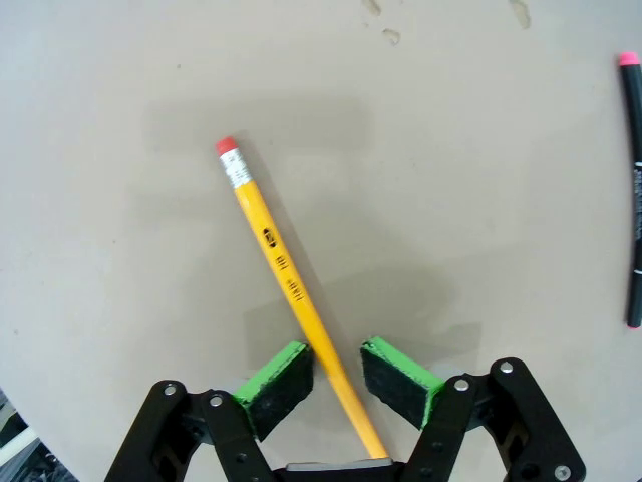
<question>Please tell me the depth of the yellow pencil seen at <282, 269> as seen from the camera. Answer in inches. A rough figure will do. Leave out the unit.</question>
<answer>5</answer>
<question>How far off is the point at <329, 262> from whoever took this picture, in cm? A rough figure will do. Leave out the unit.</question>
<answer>14</answer>
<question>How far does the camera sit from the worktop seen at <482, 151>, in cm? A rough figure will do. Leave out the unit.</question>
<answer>12</answer>
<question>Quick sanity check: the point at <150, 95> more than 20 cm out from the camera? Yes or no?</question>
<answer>No</answer>
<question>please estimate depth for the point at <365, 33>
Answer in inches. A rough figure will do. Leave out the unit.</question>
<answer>4</answer>
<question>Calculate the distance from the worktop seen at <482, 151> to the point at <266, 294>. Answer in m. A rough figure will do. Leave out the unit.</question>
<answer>0.10</answer>
